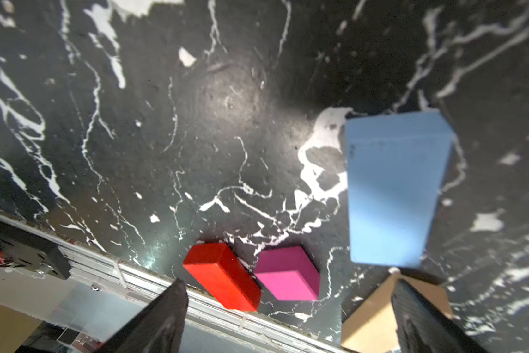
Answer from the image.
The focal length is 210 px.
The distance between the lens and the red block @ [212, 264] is 5 in.
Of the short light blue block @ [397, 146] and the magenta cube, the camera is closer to the short light blue block.
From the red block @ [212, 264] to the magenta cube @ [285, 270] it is 2 in.
